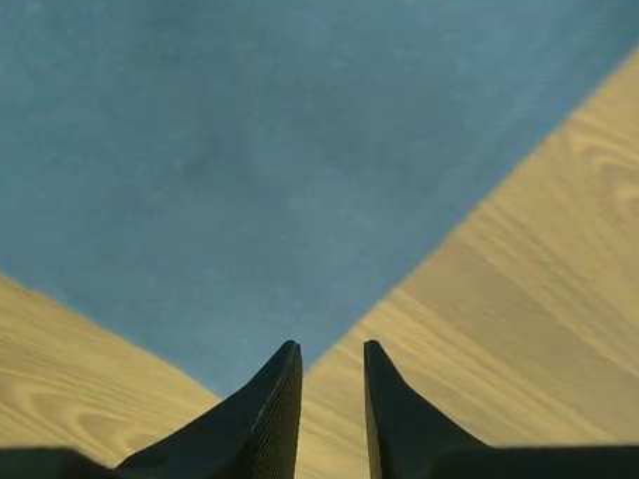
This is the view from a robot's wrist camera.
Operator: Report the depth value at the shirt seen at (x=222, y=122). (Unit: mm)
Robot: 189
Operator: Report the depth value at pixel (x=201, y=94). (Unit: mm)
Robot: 184
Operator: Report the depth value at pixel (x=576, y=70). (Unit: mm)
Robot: 196
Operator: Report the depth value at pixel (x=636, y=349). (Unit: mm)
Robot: 257
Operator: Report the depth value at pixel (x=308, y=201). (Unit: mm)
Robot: 204
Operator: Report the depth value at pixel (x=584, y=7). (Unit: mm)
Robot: 187
